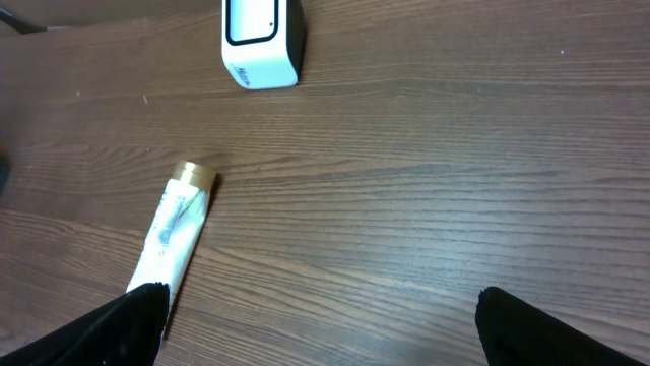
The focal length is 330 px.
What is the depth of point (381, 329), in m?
0.308
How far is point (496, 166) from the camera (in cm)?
31.9
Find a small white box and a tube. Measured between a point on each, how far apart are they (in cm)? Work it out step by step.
Small white box: pixel (262, 23), depth ≈ 38.6 cm
Tube: pixel (181, 212), depth ≈ 37.6 cm
Gap in the image plane ≈ 23.9 cm
Depth gap = 38.6 − 37.6 = 1.0 cm
Straight-line distance = √(gap in the image plane² + depth gap²) = √(23.9² + 1.0²) = 23.9 cm
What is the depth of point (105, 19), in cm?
65.2
